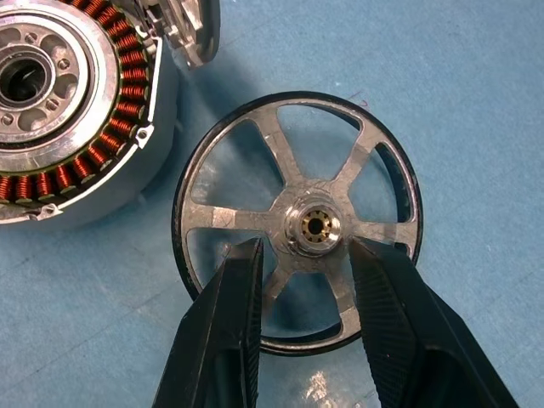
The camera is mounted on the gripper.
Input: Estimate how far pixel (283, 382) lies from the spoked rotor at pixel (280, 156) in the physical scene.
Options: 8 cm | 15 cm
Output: 8 cm
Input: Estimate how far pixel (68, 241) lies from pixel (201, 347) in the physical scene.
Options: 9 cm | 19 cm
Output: 9 cm
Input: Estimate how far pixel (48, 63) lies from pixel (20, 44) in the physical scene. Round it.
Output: 1 cm
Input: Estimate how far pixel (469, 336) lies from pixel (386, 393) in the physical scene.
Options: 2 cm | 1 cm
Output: 2 cm
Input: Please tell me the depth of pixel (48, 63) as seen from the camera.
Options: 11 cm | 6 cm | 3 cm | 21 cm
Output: 11 cm
